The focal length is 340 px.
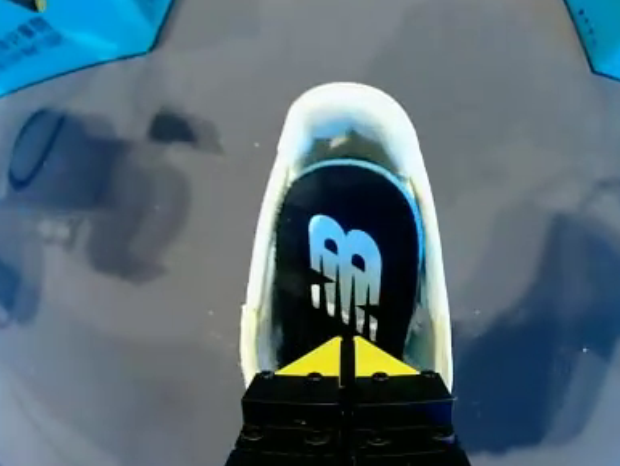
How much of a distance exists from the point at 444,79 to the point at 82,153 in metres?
0.305

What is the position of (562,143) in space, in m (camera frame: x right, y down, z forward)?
(0.194, -0.068, 0.202)

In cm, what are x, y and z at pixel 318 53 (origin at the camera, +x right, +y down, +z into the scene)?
(0.4, -13.5, 23.0)

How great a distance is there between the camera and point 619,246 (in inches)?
7.34

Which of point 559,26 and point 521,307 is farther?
point 559,26

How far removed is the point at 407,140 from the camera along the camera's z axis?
0.326ft

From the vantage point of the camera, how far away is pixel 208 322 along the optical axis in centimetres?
21.5

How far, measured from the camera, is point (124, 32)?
21.8 cm

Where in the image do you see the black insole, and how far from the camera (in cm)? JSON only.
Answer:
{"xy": [342, 262], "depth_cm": 12.7}

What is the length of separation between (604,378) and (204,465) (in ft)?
1.047

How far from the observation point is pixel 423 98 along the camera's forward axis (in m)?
0.218

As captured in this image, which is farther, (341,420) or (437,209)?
(437,209)

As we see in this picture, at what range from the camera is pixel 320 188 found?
4.60 inches

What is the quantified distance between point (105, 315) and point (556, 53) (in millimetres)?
439

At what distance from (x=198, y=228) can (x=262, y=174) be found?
0.058 metres

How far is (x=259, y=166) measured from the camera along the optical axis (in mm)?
224

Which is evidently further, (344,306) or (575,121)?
(575,121)

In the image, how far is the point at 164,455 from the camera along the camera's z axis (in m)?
0.207
